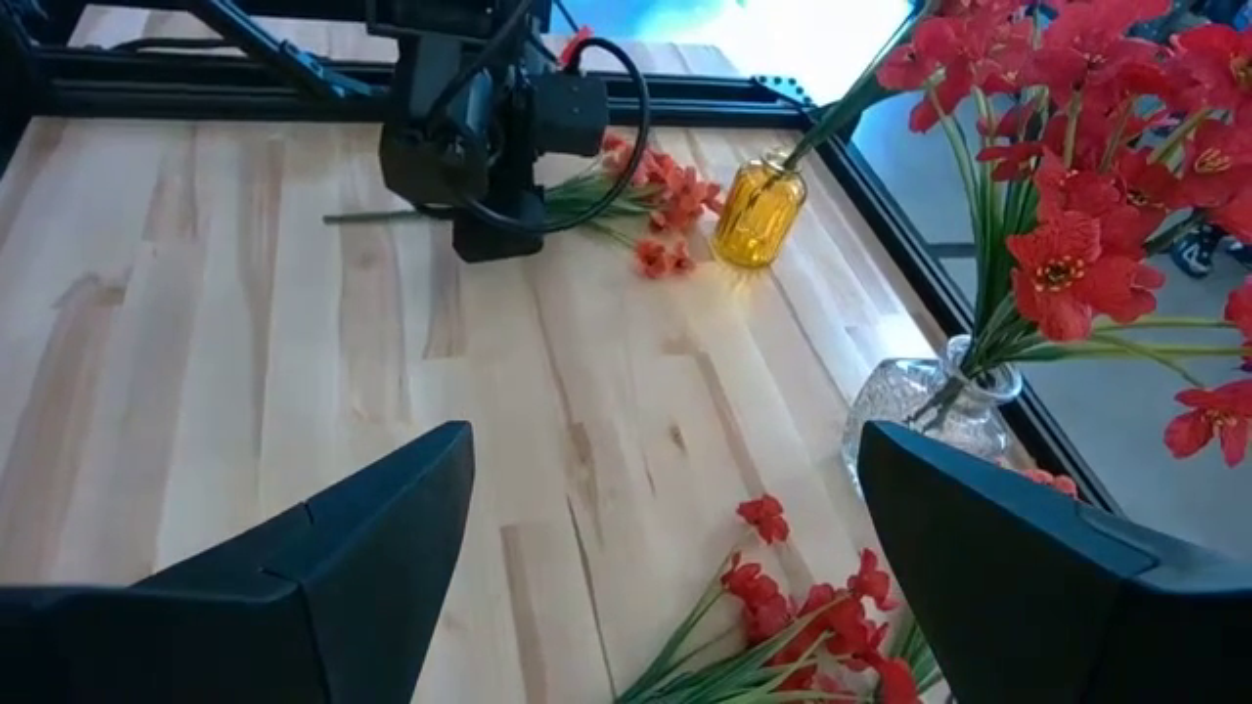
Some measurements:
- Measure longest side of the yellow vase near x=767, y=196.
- 10.0 centimetres
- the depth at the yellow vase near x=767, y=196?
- 51.5 centimetres
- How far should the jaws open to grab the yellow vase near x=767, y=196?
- 5.9 centimetres
